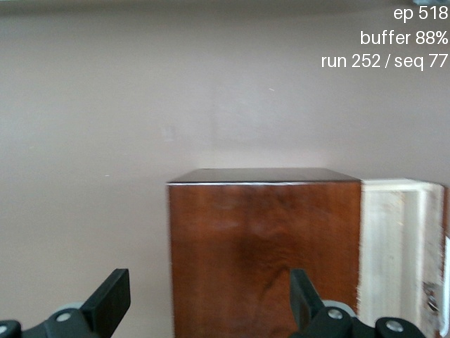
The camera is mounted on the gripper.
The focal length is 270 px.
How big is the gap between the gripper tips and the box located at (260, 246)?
About 8.4 in straight-line.
